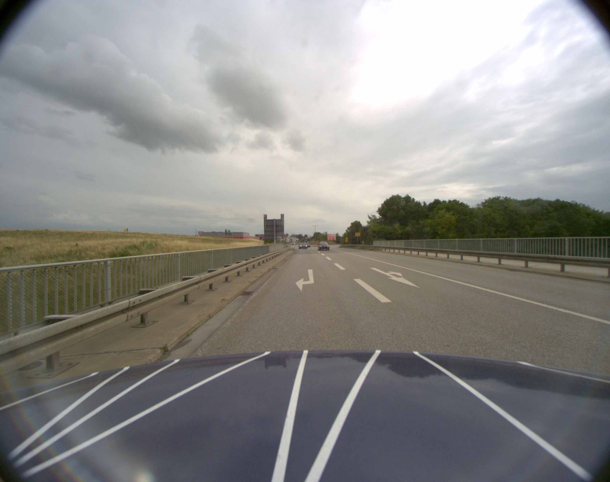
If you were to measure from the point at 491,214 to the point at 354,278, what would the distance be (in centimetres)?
4562

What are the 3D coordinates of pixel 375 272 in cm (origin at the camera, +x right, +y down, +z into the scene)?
(325, 138, 1000)

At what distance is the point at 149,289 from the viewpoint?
516 cm

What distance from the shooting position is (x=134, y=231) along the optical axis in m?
62.5

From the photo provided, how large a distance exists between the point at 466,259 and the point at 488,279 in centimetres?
725

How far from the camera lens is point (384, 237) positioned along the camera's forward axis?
136ft

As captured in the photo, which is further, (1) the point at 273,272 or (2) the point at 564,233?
(2) the point at 564,233

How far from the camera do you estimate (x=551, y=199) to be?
44641mm

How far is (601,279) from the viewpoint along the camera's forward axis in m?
7.01

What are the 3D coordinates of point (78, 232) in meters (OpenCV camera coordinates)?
(-54.95, -2.64, 51.71)

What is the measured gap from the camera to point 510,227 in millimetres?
43029

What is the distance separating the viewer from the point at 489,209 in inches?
1525

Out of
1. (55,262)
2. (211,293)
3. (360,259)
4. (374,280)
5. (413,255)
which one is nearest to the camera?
(211,293)

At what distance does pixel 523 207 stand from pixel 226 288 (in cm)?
5368

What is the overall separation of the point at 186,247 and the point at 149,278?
36.5m

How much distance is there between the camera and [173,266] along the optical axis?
20.0 feet

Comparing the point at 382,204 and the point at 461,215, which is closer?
the point at 461,215

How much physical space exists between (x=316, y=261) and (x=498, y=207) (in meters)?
44.8

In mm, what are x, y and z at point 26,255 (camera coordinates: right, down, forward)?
(-42500, 1872, 32578)

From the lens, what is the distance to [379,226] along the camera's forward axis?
1848 inches

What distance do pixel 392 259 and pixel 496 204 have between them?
41.0 m

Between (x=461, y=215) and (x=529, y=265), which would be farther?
(x=461, y=215)

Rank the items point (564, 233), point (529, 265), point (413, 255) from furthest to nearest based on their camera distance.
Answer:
point (564, 233) → point (413, 255) → point (529, 265)
